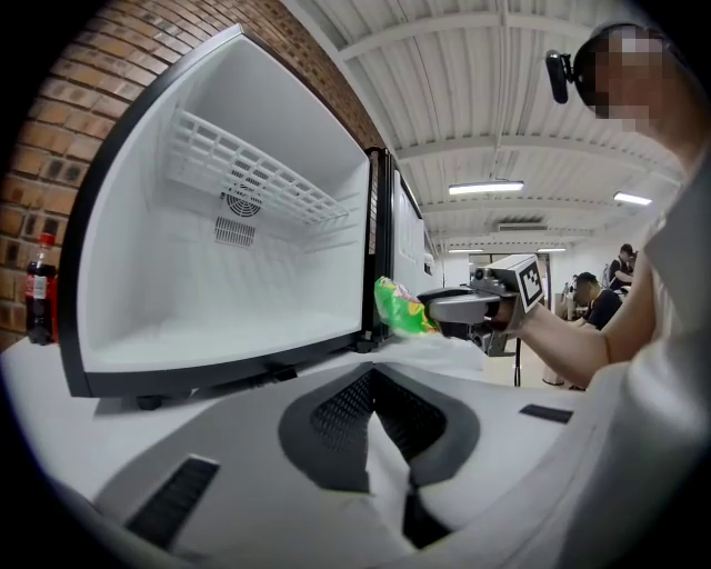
Along the depth axis, the surface at (x=351, y=346) lies beyond the surface at (x=478, y=335) by twelve centimetres.
The 3D distance between the surface at (x=448, y=196) and the surface at (x=472, y=140) comes to one hundred twenty-five centimetres.
The distance from the camera to the surface at (x=212, y=290) is twenty-six centimetres.
